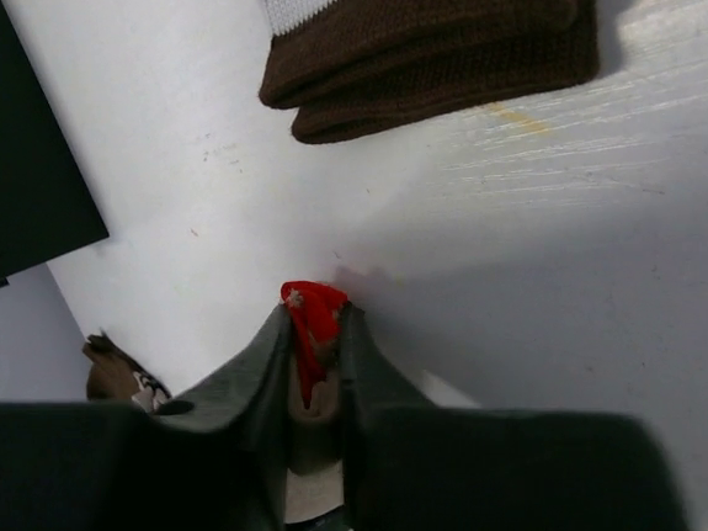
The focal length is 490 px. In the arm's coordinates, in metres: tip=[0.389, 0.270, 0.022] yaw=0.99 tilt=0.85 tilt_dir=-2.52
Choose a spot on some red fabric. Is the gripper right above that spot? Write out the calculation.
Red fabric: at (312, 303)
Going straight down, the gripper lands at: (345, 303)
Offset right in the image ≈ 0.000 m
Offset up in the image ≈ 0.009 m
Image right, in the arm's axes = (cos(yaw), sin(yaw)) = (cos(0.99), sin(0.99)) = (0.549, 0.836)
Image up, in the arm's axes = (-sin(yaw), cos(yaw)) = (-0.836, 0.549)
Move = offset right × image right + offset up × image up = 0.000 × (0.549, 0.836) + 0.009 × (-0.836, 0.549) = (-0.008, 0.005) m
Goal = tip + move = (0.389, 0.270) + (-0.008, 0.005) = (0.381, 0.275) m
Distance to move = √((-0.008)² + 0.005²) = 0.009 m
Lined up (within 0.02 m)? 0.009 < 0.02, so yes
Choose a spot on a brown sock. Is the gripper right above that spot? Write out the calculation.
Brown sock: at (432, 40)
Going straight down, the gripper lands at: (345, 303)
Offset right in the image ≈ 0.032 m
Offset up in the image ≈ 0.083 m
Image right, in the arm's axes = (cos(yaw), sin(yaw)) = (cos(0.99), sin(0.99)) = (0.549, 0.836)
Image up, in the arm's axes = (-sin(yaw), cos(yaw)) = (-0.836, 0.549)
Move = offset right × image right + offset up × image up = 0.032 × (0.549, 0.836) + 0.083 × (-0.836, 0.549) = (-0.052, 0.072) m
Goal = tip + move = (0.389, 0.270) + (-0.052, 0.072) = (0.337, 0.342) m
Distance to move = √((-0.052)² + 0.072²) = 0.089 m
Lined up (within 0.02 m)? 0.089 ≥ 0.02, so no
